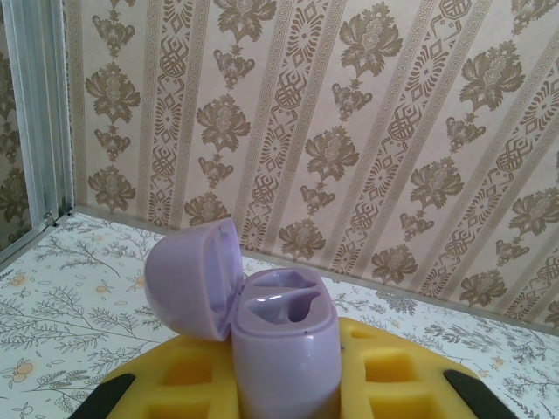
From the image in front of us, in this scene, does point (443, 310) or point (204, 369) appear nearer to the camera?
point (204, 369)

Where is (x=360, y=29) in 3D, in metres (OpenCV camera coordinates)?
(0.084, -0.195, 0.364)

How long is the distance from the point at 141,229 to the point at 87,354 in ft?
0.69

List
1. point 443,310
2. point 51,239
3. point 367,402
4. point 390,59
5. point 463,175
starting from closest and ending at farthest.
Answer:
point 367,402 → point 390,59 → point 51,239 → point 463,175 → point 443,310

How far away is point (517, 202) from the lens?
440 mm

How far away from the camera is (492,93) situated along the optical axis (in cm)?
38.1

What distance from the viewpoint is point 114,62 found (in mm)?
404

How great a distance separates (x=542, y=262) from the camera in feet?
1.57

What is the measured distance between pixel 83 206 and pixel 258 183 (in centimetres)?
26.4

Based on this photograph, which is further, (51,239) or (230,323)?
(51,239)

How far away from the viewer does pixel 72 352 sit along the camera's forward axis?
0.29 metres

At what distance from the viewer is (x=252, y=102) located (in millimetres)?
412

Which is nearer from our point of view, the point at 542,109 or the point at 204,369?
the point at 204,369

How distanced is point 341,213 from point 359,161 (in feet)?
0.26

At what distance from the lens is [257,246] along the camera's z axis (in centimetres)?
51.1

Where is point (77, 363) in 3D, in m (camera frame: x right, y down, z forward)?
(-0.175, 0.131, 0.287)

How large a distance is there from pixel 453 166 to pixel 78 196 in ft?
1.72

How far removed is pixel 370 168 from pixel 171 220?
0.29 m

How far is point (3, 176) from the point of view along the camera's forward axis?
1.323ft

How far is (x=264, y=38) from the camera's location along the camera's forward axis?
1.237 feet

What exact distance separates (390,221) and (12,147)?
489 millimetres

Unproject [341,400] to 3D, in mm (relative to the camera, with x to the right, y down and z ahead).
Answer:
(10, 33, 59)

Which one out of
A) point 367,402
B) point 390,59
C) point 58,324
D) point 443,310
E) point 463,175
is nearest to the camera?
point 367,402
